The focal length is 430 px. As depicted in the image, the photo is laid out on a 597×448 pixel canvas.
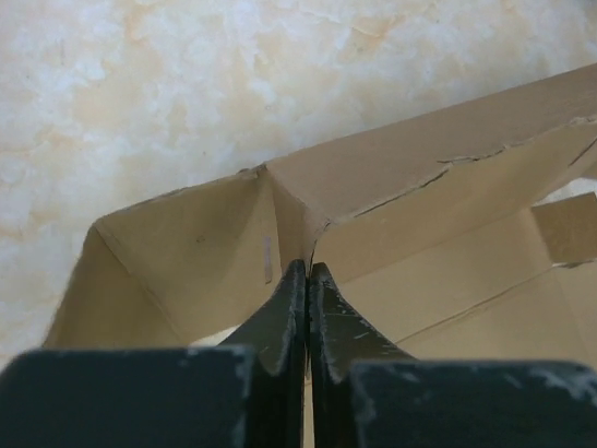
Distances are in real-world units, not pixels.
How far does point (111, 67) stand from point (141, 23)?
0.043 m

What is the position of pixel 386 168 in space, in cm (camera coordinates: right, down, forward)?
(3.2, -2.0, 15.2)

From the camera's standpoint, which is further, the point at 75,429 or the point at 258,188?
the point at 258,188

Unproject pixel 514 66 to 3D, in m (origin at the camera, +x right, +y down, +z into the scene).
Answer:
(0.209, -0.152, 0.401)

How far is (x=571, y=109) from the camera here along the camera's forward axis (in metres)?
0.182

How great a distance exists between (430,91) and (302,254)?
288 millimetres

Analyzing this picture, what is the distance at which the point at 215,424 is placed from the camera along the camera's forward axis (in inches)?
1.23

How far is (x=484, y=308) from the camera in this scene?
1.149 ft

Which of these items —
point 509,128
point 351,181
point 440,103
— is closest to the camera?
point 351,181

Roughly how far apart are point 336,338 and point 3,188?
304mm

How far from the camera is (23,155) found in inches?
11.93

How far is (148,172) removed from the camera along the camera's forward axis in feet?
1.046

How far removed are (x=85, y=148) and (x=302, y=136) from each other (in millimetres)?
163

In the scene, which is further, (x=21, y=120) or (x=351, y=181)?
(x=21, y=120)

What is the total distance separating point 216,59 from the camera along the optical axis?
0.341 meters

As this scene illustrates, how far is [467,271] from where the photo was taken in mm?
355

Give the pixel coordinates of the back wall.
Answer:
(448, 175)

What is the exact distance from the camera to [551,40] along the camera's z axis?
0.415m
